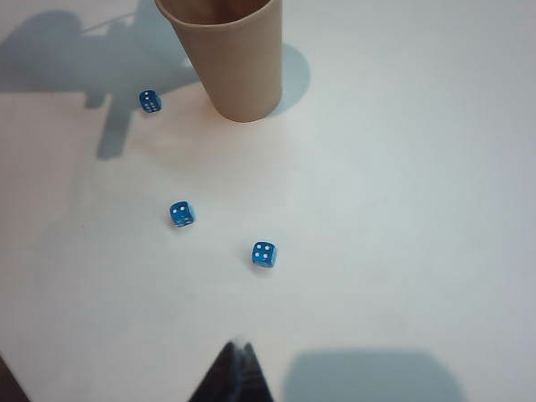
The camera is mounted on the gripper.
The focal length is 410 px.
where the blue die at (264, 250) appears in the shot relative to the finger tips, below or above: above
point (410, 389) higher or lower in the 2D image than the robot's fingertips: lower
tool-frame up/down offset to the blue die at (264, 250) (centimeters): down 7
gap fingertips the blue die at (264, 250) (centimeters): 14
